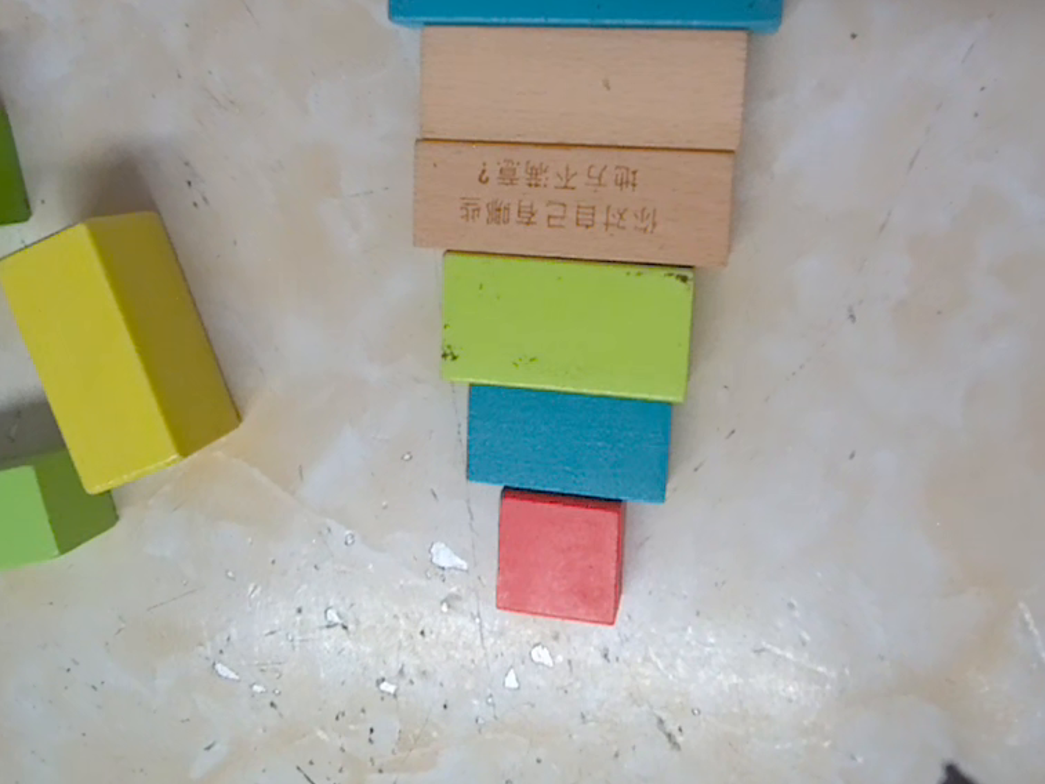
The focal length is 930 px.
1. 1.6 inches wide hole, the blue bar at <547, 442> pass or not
yes
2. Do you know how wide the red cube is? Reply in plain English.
Around 1.2 inches, I'd say.
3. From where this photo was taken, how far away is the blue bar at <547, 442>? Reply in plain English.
Maybe 8.9 inches.
